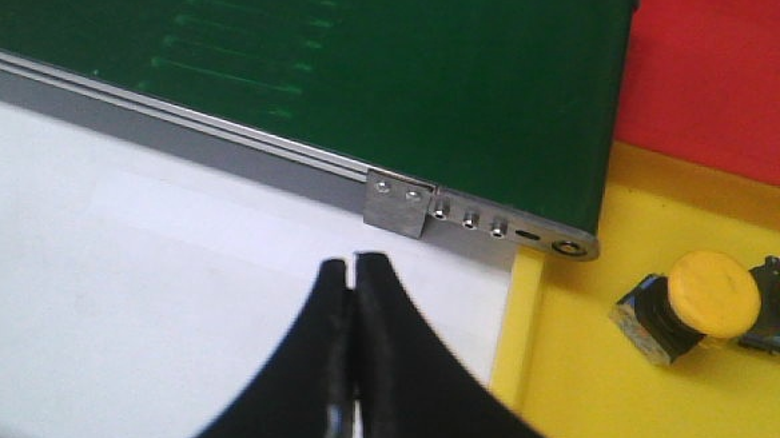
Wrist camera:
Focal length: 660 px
1. How far should the hand move laterally to line up with the yellow tray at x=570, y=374?
11.1 centimeters to the right
2. How much lateral travel brings the tool tip in line with the yellow button?
15.4 centimeters to the right
3. Estimate the distance between the camera and the yellow button.
roughly 28.7 centimeters
